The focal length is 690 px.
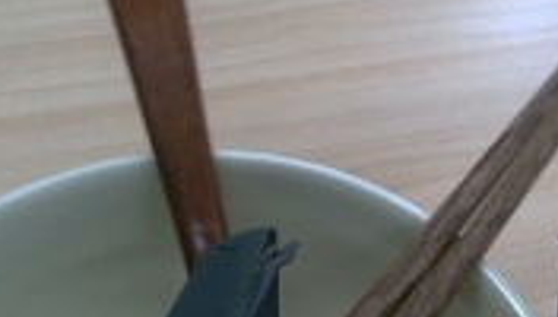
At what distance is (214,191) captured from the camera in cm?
12.3

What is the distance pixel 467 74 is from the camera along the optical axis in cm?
24.6

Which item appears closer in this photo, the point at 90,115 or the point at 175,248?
the point at 175,248

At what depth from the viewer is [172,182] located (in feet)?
0.403

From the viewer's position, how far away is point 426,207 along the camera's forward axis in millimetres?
208

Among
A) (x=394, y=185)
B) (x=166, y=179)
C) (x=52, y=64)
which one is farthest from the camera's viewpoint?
(x=52, y=64)

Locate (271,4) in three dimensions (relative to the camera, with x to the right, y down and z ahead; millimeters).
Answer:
(-2, -57, 268)

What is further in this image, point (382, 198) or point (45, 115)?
point (45, 115)

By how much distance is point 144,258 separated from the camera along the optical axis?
13.8 centimetres

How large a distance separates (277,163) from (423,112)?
4.58 inches

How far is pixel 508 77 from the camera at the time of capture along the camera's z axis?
24.5cm

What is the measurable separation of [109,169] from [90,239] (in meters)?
0.015

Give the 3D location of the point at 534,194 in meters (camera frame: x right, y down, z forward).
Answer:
(0.081, 0.011, 0.212)

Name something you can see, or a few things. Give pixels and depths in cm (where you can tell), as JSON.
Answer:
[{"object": "spoon", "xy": [153, 55], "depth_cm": 12.7}, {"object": "chopsticks", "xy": [454, 229]}]

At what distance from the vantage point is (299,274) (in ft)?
0.446

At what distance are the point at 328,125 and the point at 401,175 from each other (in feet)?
0.100

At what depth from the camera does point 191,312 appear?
0.077 m

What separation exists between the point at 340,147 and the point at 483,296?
114 millimetres
